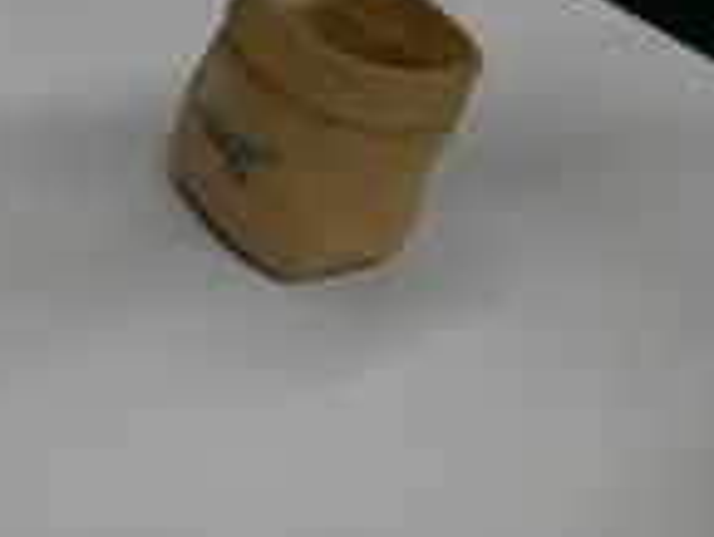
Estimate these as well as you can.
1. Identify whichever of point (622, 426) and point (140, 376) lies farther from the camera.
point (622, 426)
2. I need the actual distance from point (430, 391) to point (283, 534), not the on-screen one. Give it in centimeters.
8
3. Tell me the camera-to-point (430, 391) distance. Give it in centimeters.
32
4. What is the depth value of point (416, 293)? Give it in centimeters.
36
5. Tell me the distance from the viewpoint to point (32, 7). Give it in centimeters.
42
